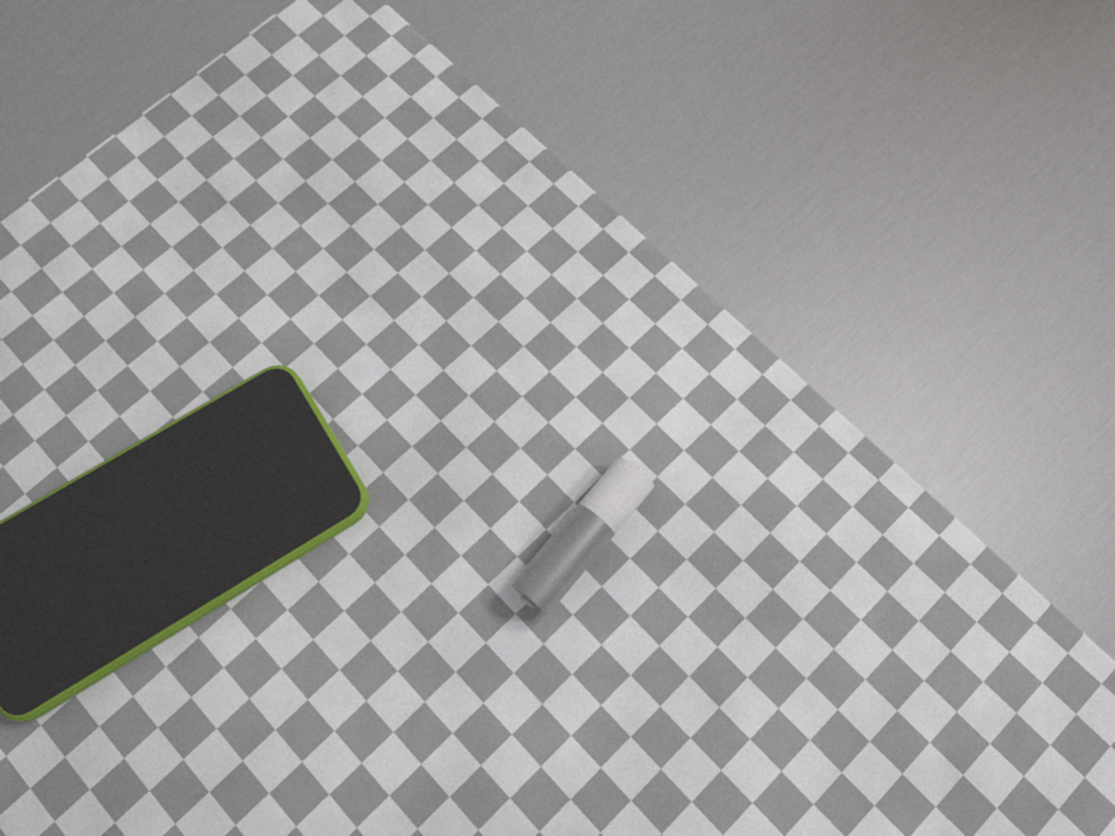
Operator: distance from camera to the phone located at (165, 536)?
Robot: 36.9cm.
Operator: Is the battery located at (583, 536) less than 86cm away from where the picture was taken? Reply YES or NO.
Robot: YES.
Operator: what is distance between the battery located at (583, 536) and the phone located at (165, 536)
Robot: 16.2cm.
Operator: I'm trying to tell which is farther from the camera, the spot at pixel (23, 49) or the spot at pixel (74, 555).
Robot: The spot at pixel (23, 49).
Operator: What's the depth of the spot at pixel (337, 189) in this frame?
Robot: 42.2cm.
